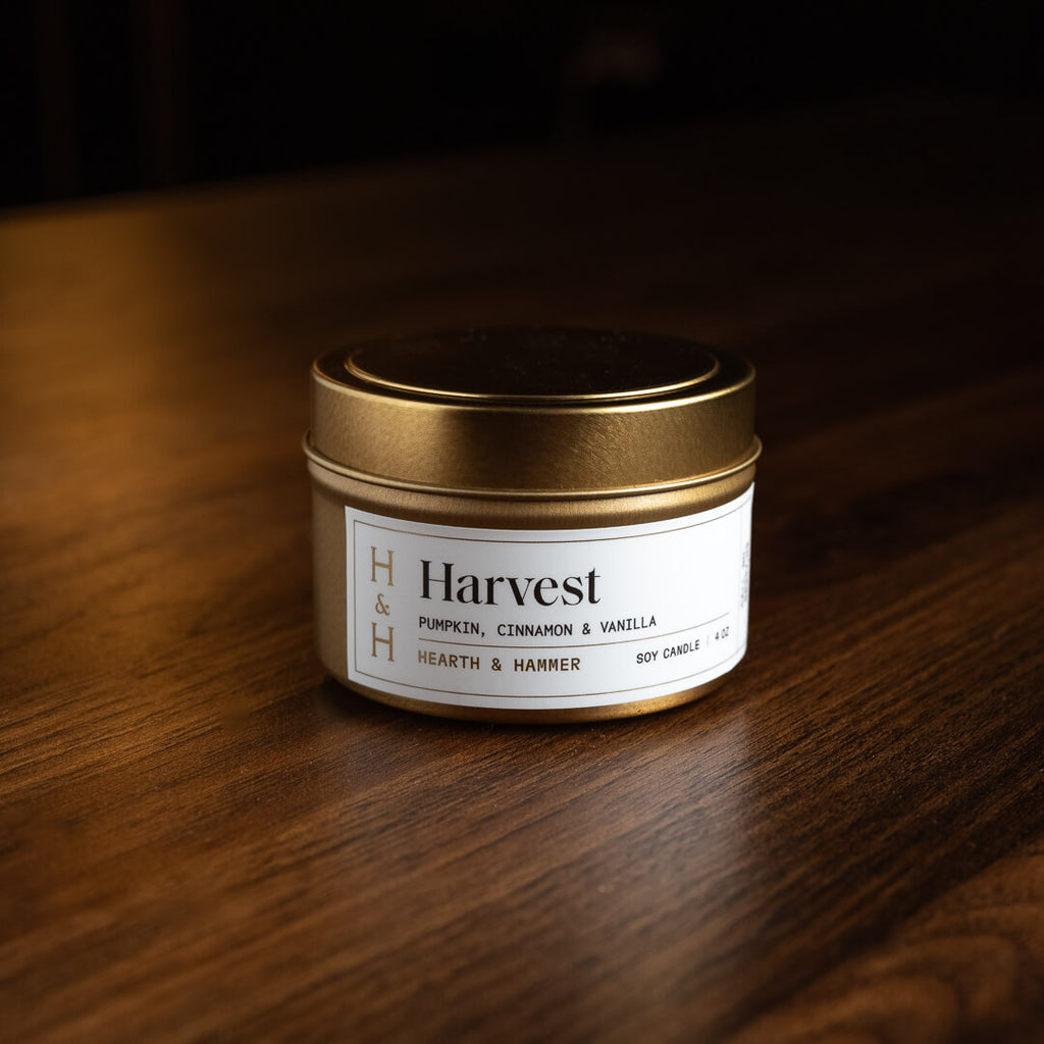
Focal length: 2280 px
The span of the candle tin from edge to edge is 74 millimetres.
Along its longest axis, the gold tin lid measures 74 millimetres.
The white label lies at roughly 385 millimetres from the camera.
